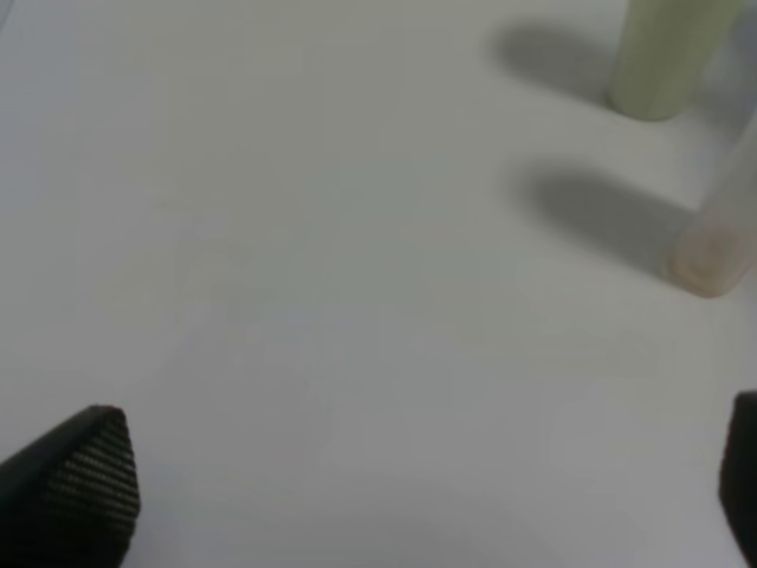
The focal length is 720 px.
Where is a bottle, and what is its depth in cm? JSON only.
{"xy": [671, 36], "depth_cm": 41.4}
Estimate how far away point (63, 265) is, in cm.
38.2
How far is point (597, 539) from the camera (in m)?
0.295
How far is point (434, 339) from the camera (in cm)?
35.7
